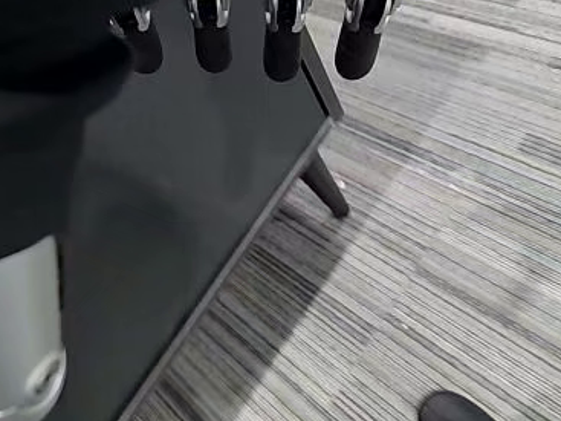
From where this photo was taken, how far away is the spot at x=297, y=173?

Approx. 46.4 centimetres.

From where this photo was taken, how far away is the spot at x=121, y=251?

Approx. 32.9 centimetres.

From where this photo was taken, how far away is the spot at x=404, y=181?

Approx. 66.4 centimetres.

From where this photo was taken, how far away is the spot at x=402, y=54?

Approx. 74.4 centimetres.

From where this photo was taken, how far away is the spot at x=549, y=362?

Approx. 53.5 centimetres.

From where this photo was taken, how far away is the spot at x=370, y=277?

Approx. 63.1 centimetres.

